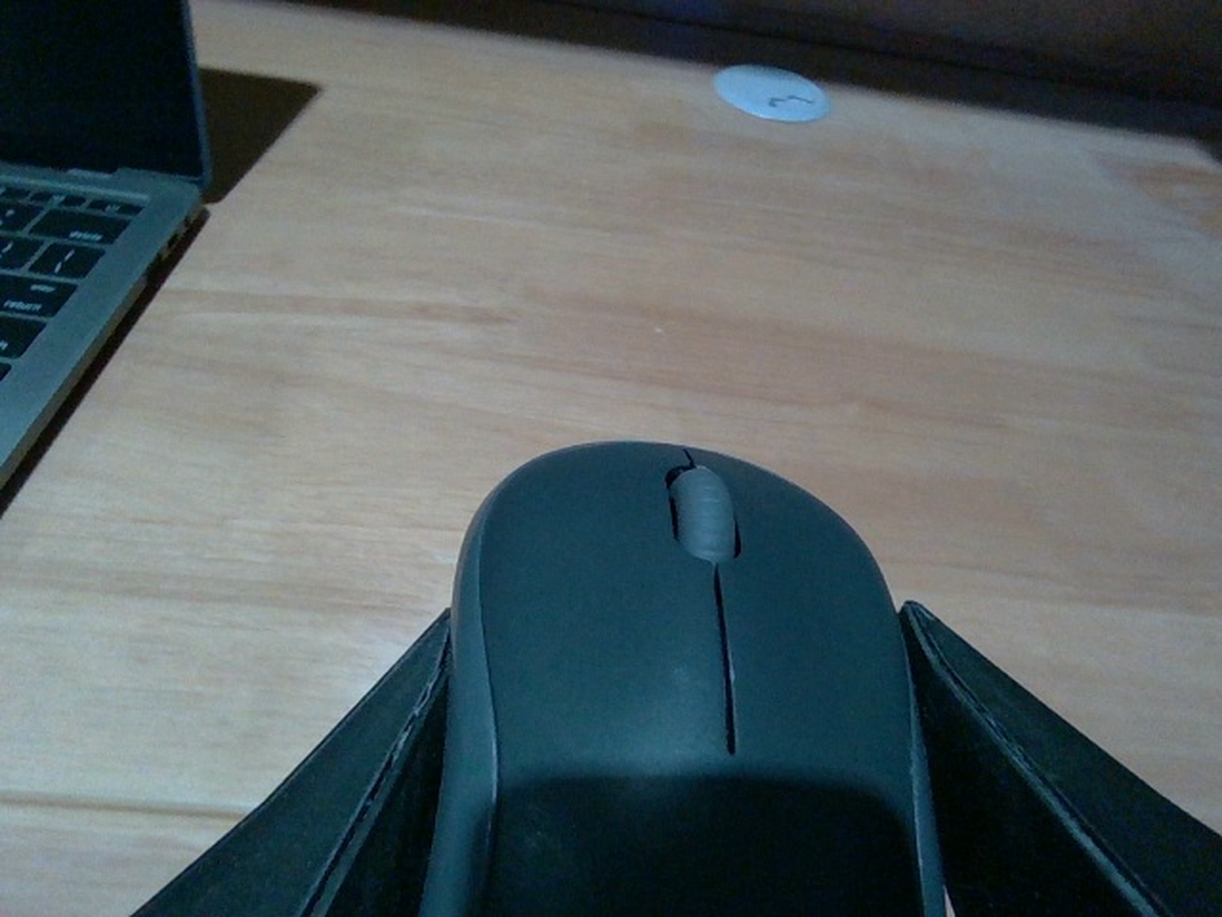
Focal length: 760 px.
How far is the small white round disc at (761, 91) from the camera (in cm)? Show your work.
True span ≈ 7.4 cm
Edges: (713, 84), (828, 103)
Span in the image = √((828 - 713)² + (103 - 84)²) = 117 px
Depth = focal length × true span / span in the image = 760 × 7.4 / 117 = 48.1 cm
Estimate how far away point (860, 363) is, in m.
0.30
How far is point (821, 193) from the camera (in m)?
0.40
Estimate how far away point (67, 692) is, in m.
0.17
